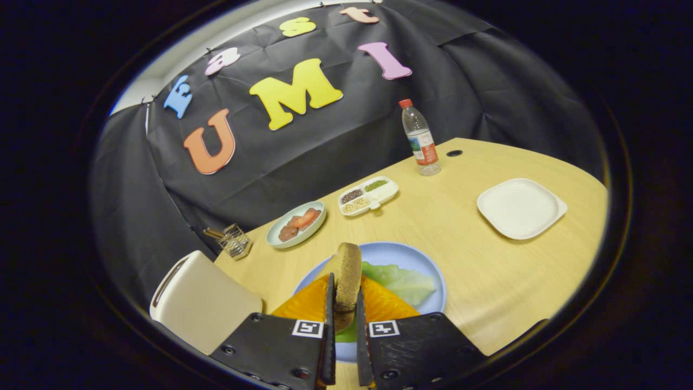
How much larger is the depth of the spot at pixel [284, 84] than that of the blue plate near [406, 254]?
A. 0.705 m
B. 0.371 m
B
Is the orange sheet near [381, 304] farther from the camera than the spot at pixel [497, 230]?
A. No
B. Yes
A
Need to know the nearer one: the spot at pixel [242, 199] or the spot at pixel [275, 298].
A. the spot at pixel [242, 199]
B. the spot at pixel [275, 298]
B
